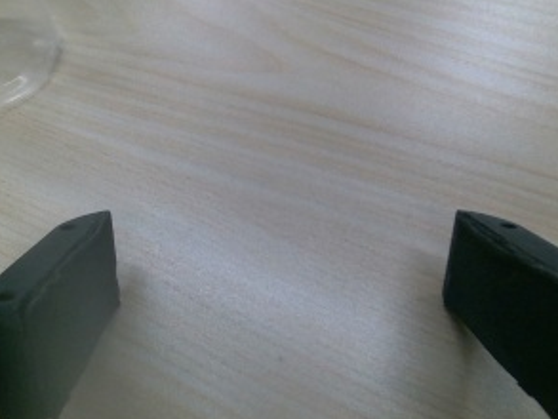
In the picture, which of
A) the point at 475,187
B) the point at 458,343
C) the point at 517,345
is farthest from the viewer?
the point at 475,187

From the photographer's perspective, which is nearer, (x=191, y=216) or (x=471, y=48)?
(x=191, y=216)

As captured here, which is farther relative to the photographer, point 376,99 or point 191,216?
point 376,99

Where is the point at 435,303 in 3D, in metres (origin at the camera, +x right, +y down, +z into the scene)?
(0.039, 0.024, 0.109)

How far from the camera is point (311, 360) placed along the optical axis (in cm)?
9.9

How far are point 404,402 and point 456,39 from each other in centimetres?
12.8

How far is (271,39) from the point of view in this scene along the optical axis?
0.494ft

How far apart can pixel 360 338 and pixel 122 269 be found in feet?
0.207

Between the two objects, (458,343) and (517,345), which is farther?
(458,343)

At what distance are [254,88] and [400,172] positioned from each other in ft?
0.180

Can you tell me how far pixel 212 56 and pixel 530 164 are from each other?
0.109 m

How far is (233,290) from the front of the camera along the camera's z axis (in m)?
0.106

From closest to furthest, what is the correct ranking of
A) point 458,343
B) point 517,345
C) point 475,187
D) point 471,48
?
point 517,345
point 458,343
point 475,187
point 471,48

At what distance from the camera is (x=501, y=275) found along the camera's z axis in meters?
0.079

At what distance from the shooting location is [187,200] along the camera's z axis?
117 mm

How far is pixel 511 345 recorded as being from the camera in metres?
0.077

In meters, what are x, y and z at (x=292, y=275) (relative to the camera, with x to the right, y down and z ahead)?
(0.003, 0.017, 0.109)

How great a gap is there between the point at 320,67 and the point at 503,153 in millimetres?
65

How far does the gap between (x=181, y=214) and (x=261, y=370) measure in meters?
0.047

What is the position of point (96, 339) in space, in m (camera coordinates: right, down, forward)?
(-0.039, 0.028, 0.086)

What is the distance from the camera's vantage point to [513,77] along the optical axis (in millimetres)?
150

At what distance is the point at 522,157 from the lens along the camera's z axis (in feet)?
0.438

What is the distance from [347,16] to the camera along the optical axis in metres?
0.159
